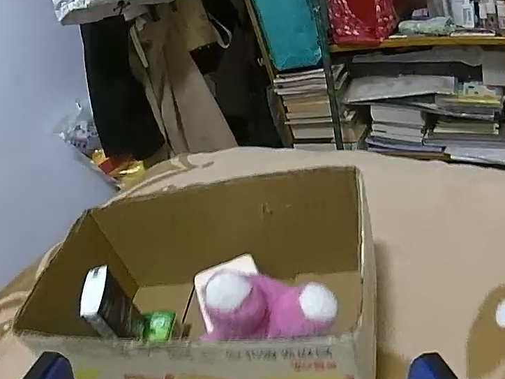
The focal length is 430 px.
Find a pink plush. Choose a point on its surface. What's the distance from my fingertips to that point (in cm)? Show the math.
Where the fingertips would meet: pixel (244, 355), depth ≈ 12.9 cm
Pink plush: pixel (248, 307), depth ≈ 20.3 cm
Forward = object depth − fingertip depth = 20.3 − 12.9 = 7.4 cm
Right of the fingertips ≈ 0.3 cm
Down from the fingertips ≈ -0.3 cm
Total distance = √(forward² + right² + down²) = √(7.4² + 0.3² + (-0.3)²) = 7.4 cm
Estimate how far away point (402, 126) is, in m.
1.089
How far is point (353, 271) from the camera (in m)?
0.366
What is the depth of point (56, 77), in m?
1.244
